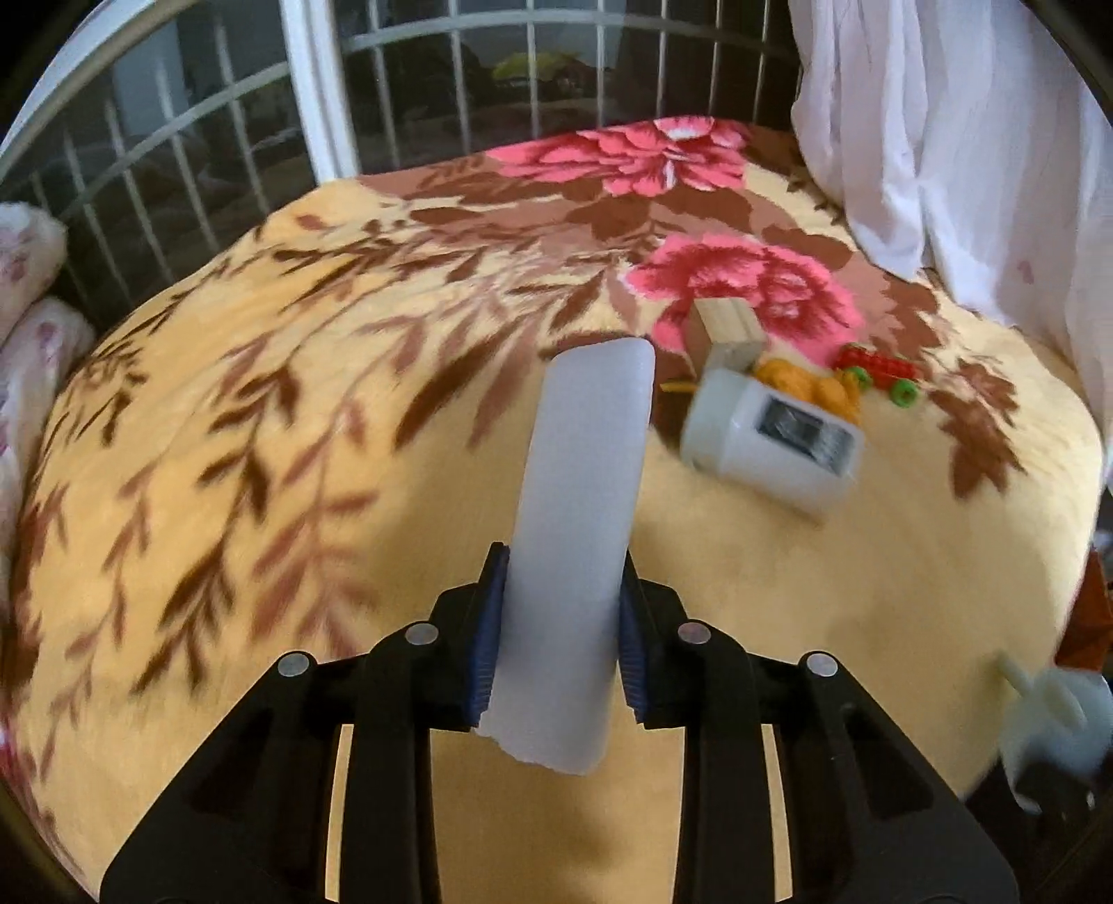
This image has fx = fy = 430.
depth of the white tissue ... 95 mm.
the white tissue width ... 29 mm.
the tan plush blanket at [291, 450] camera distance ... 203 mm.
